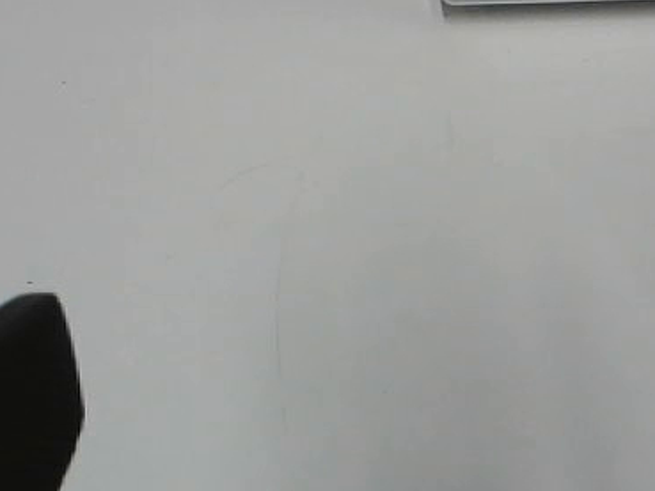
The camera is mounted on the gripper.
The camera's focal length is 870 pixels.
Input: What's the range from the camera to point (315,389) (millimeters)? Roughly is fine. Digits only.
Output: 402
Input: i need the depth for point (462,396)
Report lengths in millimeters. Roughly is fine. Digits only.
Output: 395
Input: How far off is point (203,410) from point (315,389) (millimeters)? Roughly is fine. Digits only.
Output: 49
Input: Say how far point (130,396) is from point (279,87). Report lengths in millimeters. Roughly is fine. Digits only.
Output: 201
